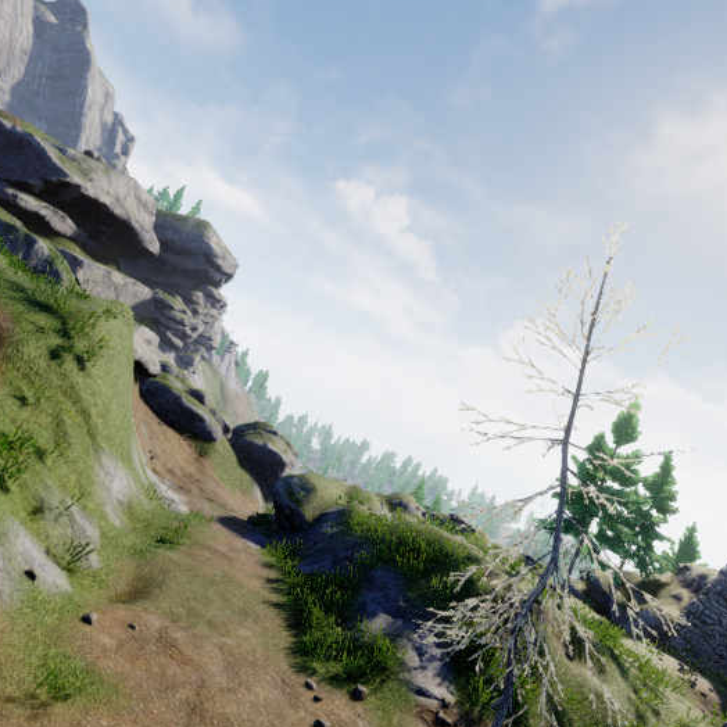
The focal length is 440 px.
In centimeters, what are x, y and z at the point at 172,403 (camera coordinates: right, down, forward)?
(-1376, 295, 3216)

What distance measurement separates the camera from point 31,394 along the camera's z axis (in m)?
11.9

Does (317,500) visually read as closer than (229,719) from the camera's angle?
No

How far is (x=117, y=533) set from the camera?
12.3 meters

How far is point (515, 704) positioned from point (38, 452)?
1245 cm

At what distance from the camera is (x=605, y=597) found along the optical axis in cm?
3155

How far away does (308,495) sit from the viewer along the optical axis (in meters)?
20.4

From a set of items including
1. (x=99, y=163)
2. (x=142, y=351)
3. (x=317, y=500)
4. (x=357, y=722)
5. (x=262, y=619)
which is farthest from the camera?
(x=99, y=163)

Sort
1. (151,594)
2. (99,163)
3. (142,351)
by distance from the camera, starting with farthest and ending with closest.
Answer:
(99,163) > (142,351) > (151,594)

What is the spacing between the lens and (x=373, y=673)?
9.31 metres

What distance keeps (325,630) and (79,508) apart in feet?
23.3

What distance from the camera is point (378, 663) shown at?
964 cm

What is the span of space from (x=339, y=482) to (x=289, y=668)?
1739cm

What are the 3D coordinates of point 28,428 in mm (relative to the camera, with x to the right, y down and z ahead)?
(-8266, 1625, 11020)

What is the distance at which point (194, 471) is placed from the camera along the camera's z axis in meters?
29.7

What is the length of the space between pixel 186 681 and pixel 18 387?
29.2ft

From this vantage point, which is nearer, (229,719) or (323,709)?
(229,719)

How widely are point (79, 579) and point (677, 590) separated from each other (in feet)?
109

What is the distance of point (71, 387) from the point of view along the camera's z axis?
13637mm

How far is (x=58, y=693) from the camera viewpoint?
19.1ft

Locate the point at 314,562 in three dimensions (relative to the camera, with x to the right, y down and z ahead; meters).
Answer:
(-1.72, 7.03, 15.39)

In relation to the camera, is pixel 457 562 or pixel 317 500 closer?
pixel 457 562

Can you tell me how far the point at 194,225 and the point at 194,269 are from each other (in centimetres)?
760
